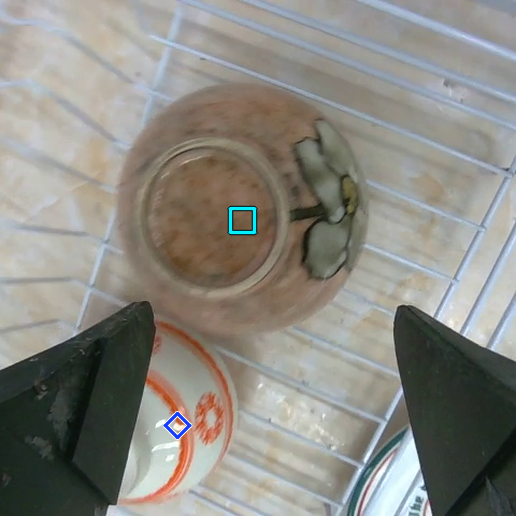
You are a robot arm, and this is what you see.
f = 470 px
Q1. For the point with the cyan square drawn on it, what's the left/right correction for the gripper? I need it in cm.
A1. left: 1.1

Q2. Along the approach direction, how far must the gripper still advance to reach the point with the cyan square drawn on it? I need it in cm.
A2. 5.2

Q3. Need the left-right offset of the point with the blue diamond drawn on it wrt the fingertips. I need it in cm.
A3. left: 4.7

